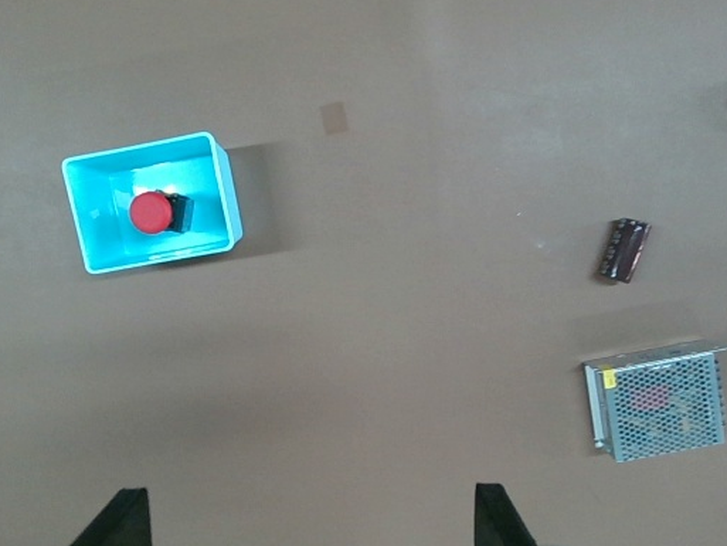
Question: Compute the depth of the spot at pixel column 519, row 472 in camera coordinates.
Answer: The distance from the camera to the spot at pixel column 519, row 472 is 596 mm.

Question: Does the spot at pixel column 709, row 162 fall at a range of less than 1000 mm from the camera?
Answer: yes

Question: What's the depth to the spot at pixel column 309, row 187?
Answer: In this image, the depth of the spot at pixel column 309, row 187 is roughly 566 mm.

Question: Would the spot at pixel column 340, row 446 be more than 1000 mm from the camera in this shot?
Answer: no

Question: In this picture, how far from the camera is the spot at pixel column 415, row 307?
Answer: Looking through the camera, the spot at pixel column 415, row 307 is about 578 mm away.

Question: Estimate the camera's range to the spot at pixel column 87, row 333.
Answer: The photo places the spot at pixel column 87, row 333 at a depth of 586 mm.

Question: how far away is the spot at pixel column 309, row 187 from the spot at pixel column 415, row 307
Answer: A straight line from the spot at pixel column 415, row 307 to the spot at pixel column 309, row 187 would be 165 mm long.

